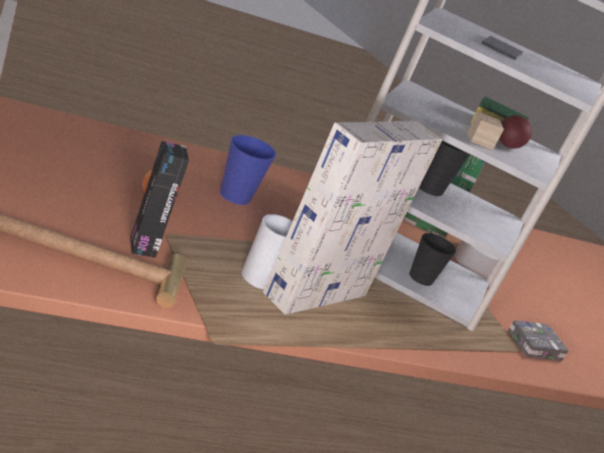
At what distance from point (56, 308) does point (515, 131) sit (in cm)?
78.4

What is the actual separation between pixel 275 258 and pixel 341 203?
6.32 inches

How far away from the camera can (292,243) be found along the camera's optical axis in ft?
4.441

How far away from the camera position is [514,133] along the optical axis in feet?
4.830

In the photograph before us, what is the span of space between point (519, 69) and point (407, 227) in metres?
0.509

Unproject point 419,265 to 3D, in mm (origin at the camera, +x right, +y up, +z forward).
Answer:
(210, -70, 1587)

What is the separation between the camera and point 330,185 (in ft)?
4.221

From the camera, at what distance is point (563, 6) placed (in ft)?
16.196

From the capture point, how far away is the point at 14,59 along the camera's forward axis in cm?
399.5

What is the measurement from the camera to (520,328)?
1572 mm

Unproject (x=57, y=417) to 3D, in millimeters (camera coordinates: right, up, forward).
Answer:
(-629, -491, 2281)

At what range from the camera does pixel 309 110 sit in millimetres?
4799

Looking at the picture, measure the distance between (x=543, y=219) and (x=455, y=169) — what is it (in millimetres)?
3295

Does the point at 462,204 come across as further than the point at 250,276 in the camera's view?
Yes

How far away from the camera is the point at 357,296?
150.0cm

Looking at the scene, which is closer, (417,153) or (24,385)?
(417,153)

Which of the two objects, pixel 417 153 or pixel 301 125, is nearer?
pixel 417 153

